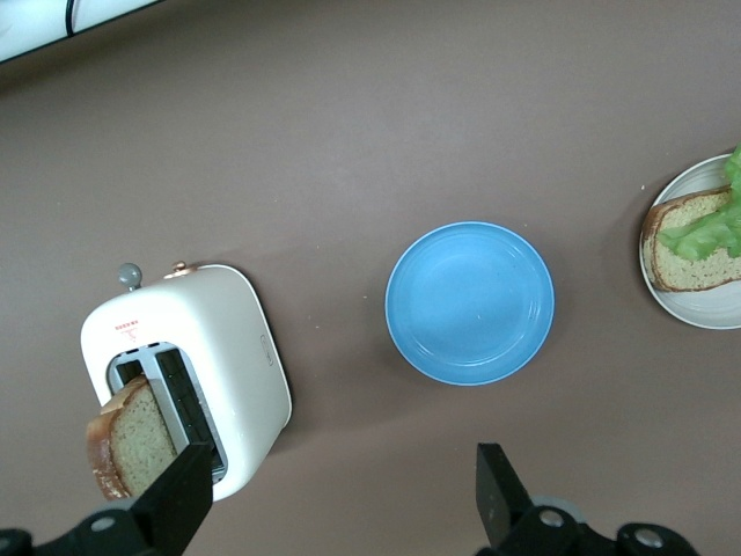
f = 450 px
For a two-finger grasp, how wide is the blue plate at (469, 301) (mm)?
201 millimeters
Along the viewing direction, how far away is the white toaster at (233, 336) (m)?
0.465 meters
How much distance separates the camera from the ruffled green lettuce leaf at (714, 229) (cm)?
48.2 centimeters
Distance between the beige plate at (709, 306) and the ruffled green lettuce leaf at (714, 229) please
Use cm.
10.1 centimeters
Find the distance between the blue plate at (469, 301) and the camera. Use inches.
21.6 inches
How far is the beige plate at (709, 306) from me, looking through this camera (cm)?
52.7 centimeters
